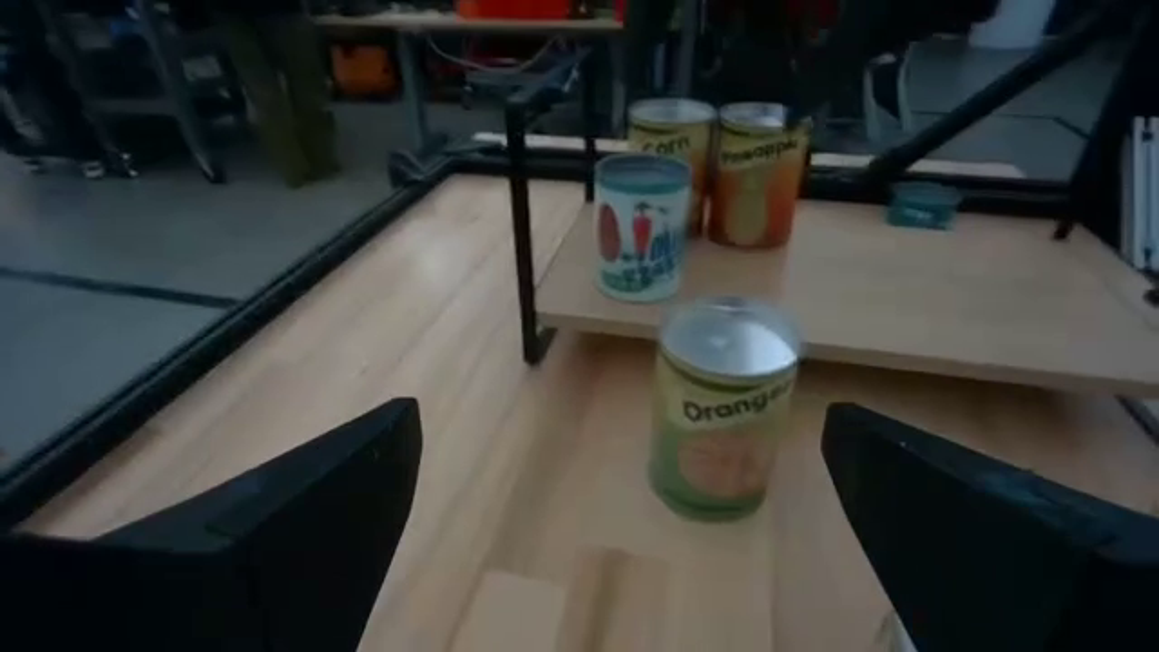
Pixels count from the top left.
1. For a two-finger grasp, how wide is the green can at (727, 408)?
0.061 meters
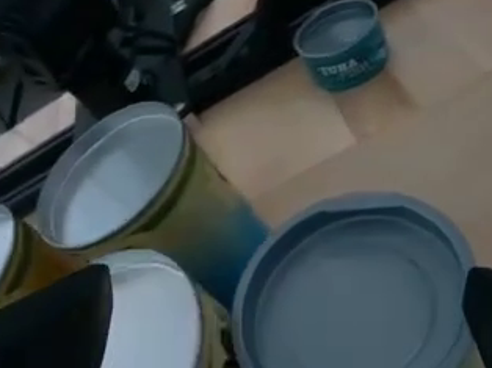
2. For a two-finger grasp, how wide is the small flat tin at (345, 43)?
0.058 meters
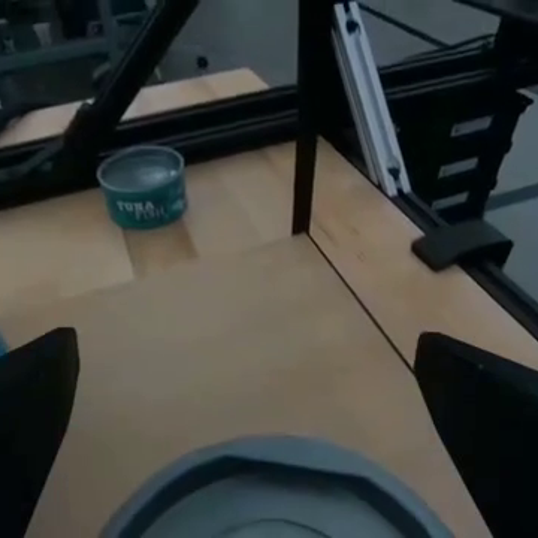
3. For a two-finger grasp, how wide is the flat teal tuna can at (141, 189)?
0.058 meters
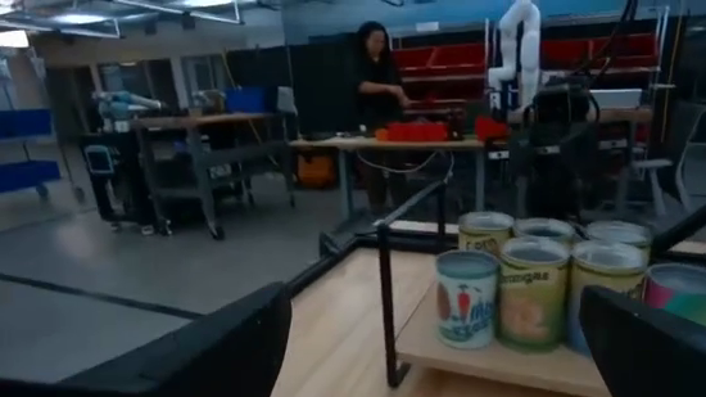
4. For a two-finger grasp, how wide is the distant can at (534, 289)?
0.063 meters
